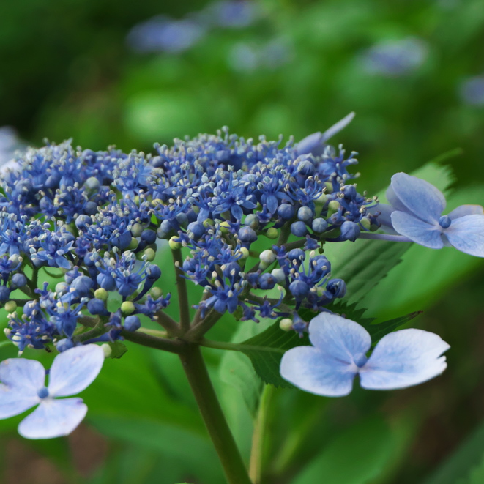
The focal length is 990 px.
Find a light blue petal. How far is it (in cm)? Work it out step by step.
Pixel: (404, 360)
Opposite edges: (359, 377), (447, 343)
Size in pixels = sqrt((447 - 359)^2 + (377 - 343)^2) = 94 px
Actual size ≈ 1.7 cm
Depth = focal length * actual size / size in pixels = 990 * 1.7 / 94 = 17.9 cm
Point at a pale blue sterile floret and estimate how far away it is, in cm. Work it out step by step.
Pixel: (352, 357)
Opposite edges: (280, 362), (444, 356)
Size in pixels = sqrt((444 - 280)^2 + (362 - 356)^2) = 164 px
Actual size ≈ 3.0 cm
Depth = focal length * actual size / size in pixels = 990 * 3.0 / 164 = 18.1 cm
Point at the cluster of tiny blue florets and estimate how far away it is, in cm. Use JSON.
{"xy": [145, 217], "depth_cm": 21.4}
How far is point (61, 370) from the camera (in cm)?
18.7
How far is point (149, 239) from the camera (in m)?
0.214
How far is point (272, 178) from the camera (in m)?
0.210
